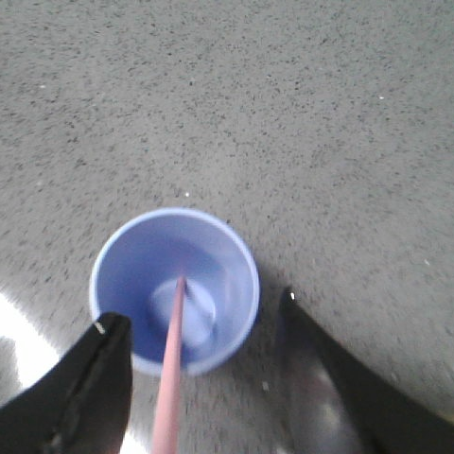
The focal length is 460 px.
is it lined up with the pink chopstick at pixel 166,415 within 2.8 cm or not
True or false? False.
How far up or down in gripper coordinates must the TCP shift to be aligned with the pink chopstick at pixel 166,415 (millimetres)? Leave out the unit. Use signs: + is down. 54
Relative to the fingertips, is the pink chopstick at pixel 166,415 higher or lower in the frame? Lower.
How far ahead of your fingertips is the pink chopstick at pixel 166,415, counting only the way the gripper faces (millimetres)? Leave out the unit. 33
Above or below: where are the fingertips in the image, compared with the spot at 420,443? Above.
